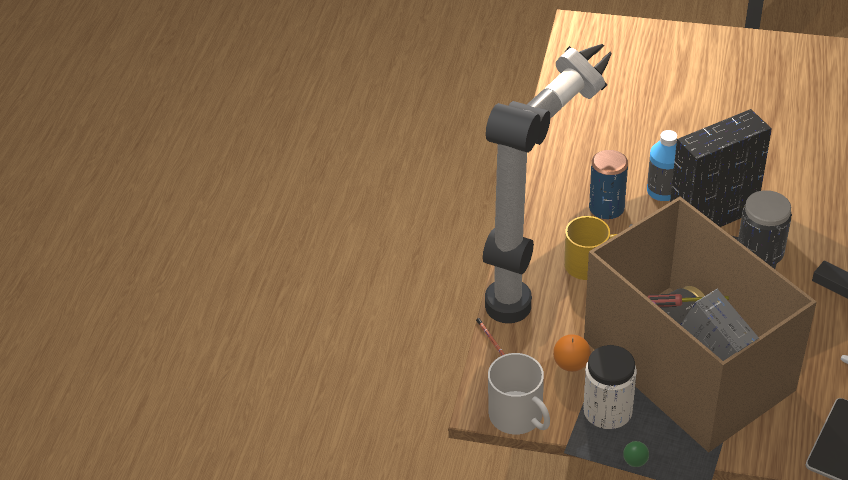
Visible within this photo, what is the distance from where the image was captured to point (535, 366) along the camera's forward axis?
7.590ft

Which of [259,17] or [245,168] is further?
[259,17]

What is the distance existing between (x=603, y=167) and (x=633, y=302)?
393 mm

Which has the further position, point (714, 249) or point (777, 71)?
point (777, 71)

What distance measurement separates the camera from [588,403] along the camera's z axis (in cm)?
230.5

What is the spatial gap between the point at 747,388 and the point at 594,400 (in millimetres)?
239

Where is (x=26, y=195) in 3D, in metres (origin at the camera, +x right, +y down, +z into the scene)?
(-1.113, -0.125, 4.020)

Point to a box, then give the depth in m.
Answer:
[722,166], 2.512 m

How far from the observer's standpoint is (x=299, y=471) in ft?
10.924

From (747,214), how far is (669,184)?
198 mm

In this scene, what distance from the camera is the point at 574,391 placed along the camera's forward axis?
7.824ft

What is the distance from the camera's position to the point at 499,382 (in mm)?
2356

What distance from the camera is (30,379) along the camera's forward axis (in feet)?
11.668

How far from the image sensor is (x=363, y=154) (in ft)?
13.377

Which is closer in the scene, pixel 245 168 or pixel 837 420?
pixel 837 420

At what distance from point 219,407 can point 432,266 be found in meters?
0.682

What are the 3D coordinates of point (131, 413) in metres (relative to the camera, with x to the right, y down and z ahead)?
(-0.706, 0.419, 3.469)

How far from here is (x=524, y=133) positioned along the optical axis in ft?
7.239
